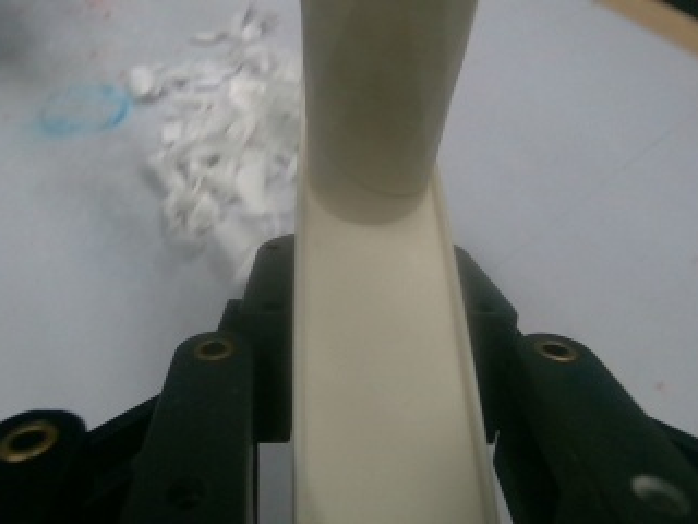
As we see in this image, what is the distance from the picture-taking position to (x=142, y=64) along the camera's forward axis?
293 millimetres

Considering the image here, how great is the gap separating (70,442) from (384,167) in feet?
0.22

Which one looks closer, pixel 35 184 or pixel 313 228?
pixel 313 228

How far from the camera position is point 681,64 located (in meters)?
0.36

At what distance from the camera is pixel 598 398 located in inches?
2.54

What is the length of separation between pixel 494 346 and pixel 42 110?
28.8 cm

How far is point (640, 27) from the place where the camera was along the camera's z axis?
38.5cm

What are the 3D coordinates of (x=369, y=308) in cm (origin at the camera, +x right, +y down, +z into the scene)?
(0.3, 0.8, 8.2)

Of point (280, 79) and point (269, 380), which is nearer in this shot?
point (269, 380)

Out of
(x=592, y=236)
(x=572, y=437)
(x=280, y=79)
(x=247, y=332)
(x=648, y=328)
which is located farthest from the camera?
(x=280, y=79)

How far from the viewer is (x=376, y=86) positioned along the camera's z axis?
0.250ft

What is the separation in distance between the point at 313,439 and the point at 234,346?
1.8 centimetres

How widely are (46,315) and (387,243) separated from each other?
0.580ft

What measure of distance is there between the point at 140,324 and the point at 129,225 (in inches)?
2.14

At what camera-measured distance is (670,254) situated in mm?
259

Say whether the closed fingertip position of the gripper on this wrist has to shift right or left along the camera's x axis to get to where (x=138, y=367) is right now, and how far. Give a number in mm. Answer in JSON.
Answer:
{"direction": "left", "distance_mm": 89}

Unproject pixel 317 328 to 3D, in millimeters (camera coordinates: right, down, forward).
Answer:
(-5, 11, 79)

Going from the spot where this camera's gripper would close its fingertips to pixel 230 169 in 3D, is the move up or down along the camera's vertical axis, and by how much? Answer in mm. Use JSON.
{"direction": "up", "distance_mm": 56}

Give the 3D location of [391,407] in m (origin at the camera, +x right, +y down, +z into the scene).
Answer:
(0.006, 0.022, 0.072)

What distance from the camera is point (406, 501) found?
6.5 centimetres

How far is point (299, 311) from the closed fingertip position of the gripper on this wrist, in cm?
3.4

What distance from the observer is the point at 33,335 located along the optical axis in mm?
192

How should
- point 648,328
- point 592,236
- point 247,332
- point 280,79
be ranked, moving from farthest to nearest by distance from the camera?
point 280,79 > point 592,236 > point 648,328 > point 247,332

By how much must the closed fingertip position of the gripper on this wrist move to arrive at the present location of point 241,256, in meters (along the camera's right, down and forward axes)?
(-0.054, -0.009, 0.112)

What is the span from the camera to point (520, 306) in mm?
229

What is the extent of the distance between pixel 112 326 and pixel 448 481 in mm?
175

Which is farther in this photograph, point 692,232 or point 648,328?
point 692,232
